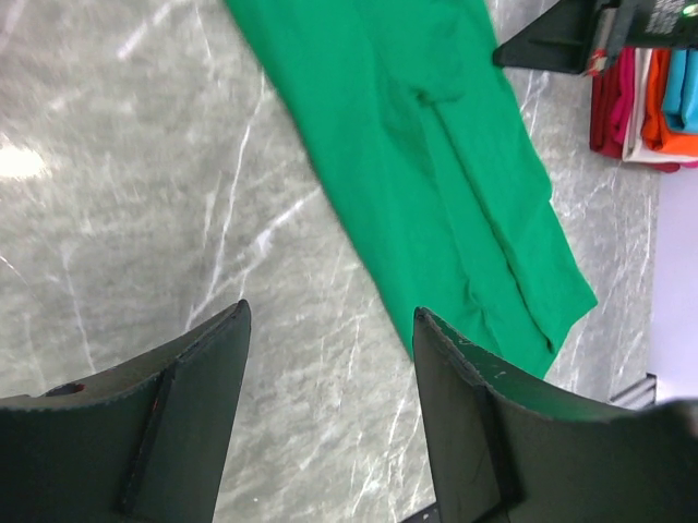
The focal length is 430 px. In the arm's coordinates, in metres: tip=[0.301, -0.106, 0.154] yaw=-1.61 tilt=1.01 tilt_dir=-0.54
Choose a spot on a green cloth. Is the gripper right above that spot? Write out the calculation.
Green cloth: at (430, 169)
Spot straight below the gripper: (201, 284)
Offset right in the image ≈ 0.192 m
Offset up in the image ≈ 0.091 m
Image right, in the arm's axes = (cos(yaw), sin(yaw)) = (cos(-1.61), sin(-1.61)) = (-0.039, -0.999)
Image up, in the arm's axes = (-sin(yaw), cos(yaw)) = (0.999, -0.039)
Move = offset right × image right + offset up × image up = 0.192 × (-0.039, -0.999) + 0.091 × (0.999, -0.039) = (0.083, -0.195) m
New position = tip + move = (0.301, -0.106) + (0.083, -0.195) = (0.384, -0.301) m
Distance to move = √(0.083² + (-0.195)²) = 0.212 m
Lined up (within 0.02 m)? 0.212 ≥ 0.02, so no
